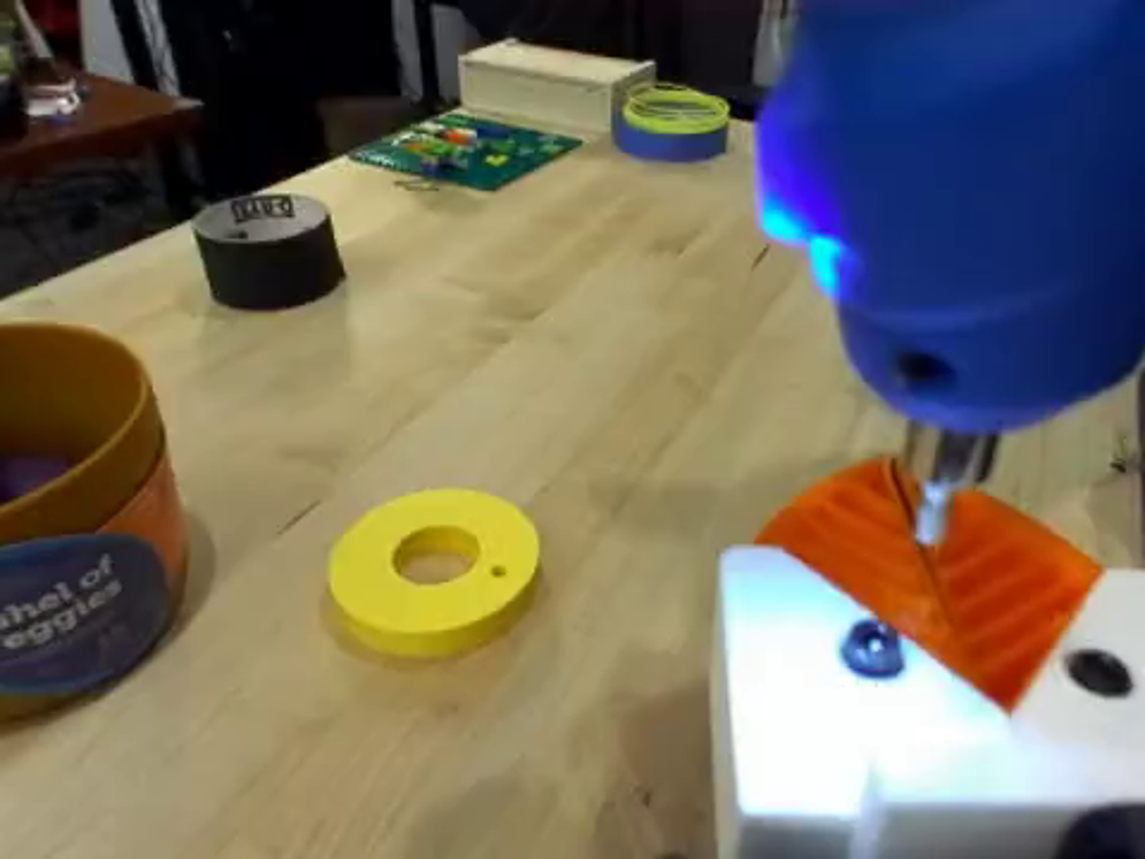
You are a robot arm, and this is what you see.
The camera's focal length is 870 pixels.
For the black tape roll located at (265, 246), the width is 3.3 inches.
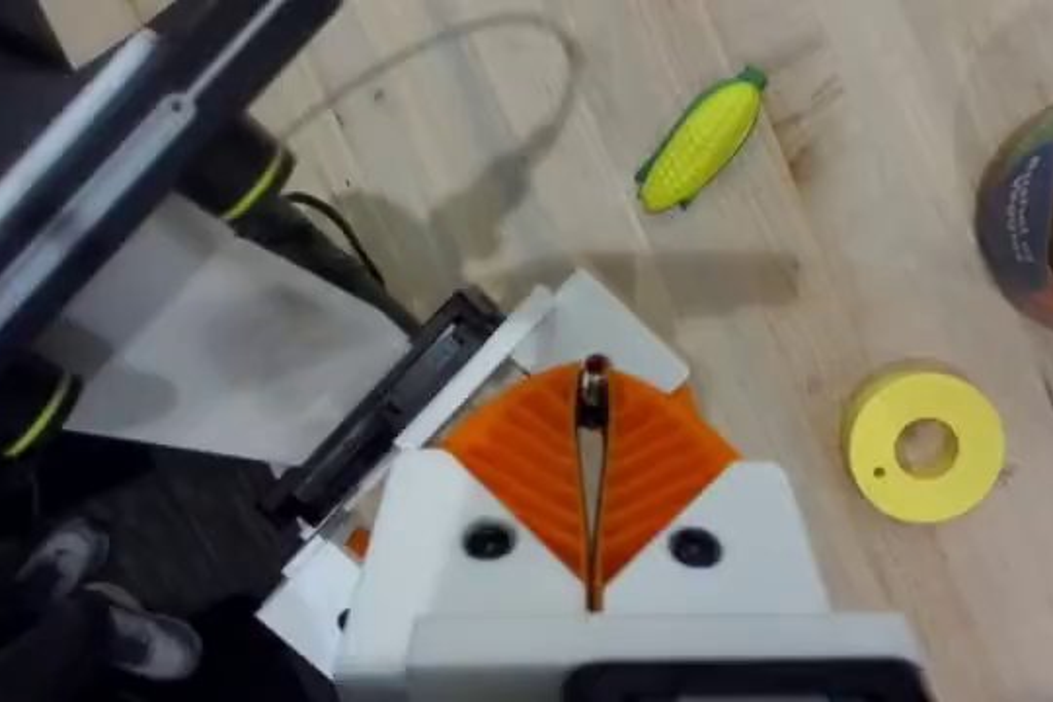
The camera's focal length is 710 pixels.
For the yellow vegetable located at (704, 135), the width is 1.5 inches.
